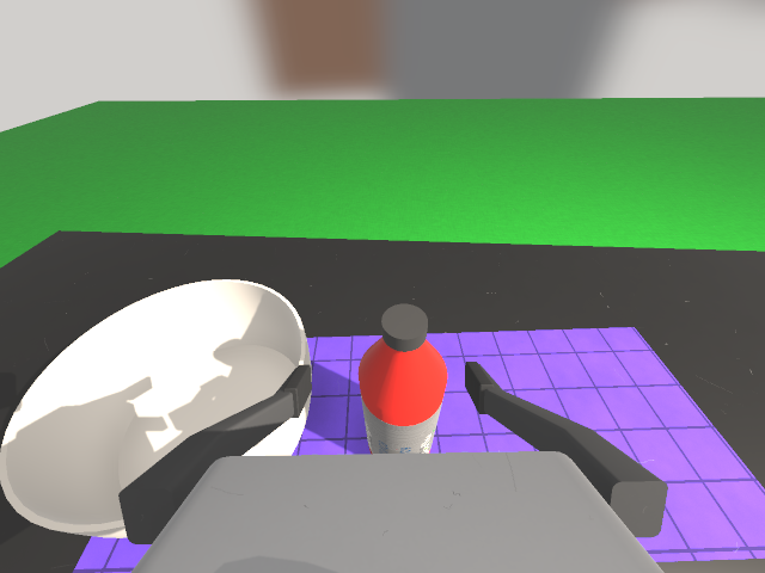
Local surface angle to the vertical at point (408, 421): 0 degrees
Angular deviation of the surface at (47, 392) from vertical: 1 degree
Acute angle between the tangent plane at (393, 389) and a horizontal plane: 61 degrees
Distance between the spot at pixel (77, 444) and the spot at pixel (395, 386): 12.7 inches
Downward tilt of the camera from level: 43 degrees
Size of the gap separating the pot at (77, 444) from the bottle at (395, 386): 2.2 inches
